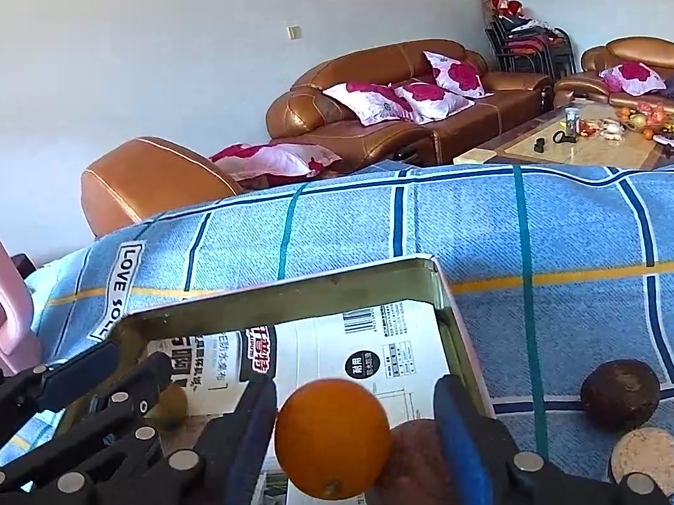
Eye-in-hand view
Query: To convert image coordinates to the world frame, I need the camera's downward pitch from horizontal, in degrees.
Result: 30
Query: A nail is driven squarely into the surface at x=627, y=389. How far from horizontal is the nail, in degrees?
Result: 83
